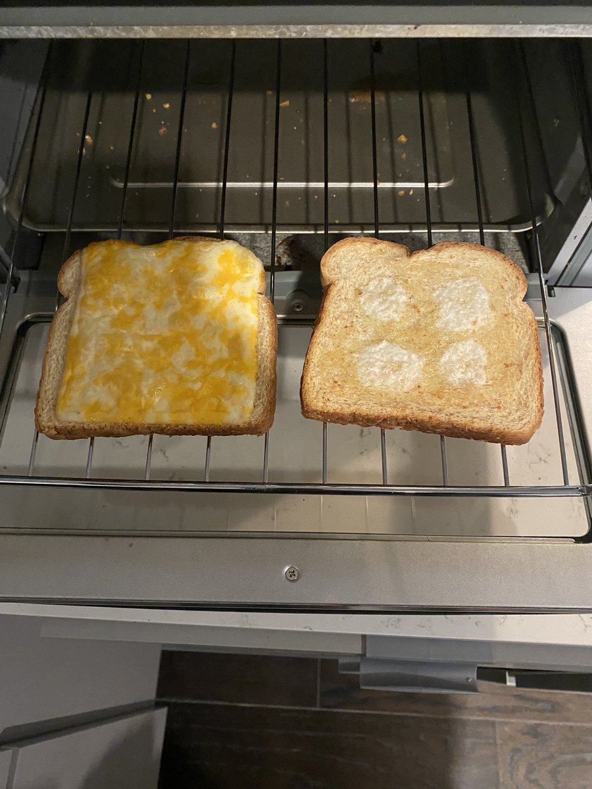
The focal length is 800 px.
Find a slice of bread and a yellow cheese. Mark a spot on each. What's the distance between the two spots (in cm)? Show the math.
Slice of bread: pixel (423, 342), depth ≈ 39.4 cm
Yellow cheese: pixel (163, 334), depth ≈ 39.2 cm
Difference across the image ≈ 12.8 cm
Depth difference = 39.4 - 39.2 = 0.2 cm
Straight-line distance = √(difference across the image² + depth difference²) = √(12.8² + 0.2²) = 12.8 cm
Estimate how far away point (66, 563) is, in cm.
36.5
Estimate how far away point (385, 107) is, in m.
0.450
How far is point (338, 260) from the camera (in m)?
0.419
